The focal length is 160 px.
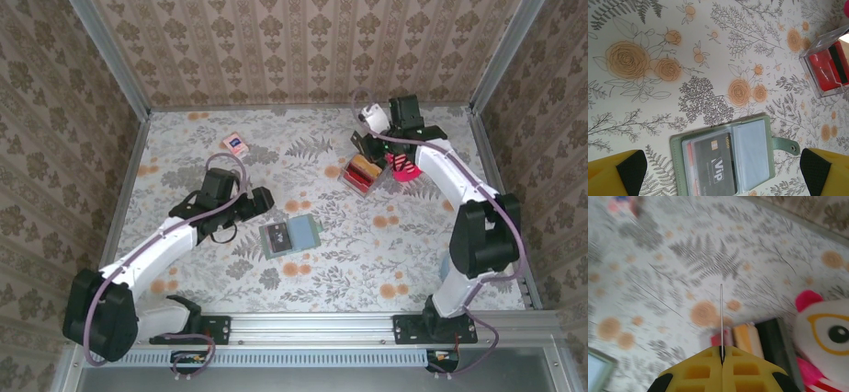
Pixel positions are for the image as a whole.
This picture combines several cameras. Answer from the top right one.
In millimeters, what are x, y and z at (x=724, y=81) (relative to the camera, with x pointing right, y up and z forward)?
(6, 24, 224)

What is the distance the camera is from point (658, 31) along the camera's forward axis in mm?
180

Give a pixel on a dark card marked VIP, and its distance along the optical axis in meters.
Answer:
[714,163], 0.198 meters

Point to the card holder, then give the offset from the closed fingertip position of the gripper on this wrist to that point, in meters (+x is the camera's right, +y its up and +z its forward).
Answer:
(751,126), offset (0.045, -0.008, 0.142)

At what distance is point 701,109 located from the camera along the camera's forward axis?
205 millimetres

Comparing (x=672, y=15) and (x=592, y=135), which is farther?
(x=672, y=15)

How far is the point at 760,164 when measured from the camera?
243 mm

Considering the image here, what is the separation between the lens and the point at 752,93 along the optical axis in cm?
25.0

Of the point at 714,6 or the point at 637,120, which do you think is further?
the point at 714,6

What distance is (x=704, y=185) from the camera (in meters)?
0.190

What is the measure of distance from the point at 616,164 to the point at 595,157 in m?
0.106

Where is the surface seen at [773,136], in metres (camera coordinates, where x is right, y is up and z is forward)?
(0.092, -0.065, 0.271)

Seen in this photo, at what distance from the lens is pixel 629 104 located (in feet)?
0.536

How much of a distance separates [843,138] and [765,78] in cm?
30.7

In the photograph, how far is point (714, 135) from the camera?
0.656ft

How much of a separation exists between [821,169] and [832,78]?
0.303m

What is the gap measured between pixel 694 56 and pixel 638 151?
0.142 m

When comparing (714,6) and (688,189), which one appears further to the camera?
(714,6)

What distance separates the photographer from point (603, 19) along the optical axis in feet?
0.505
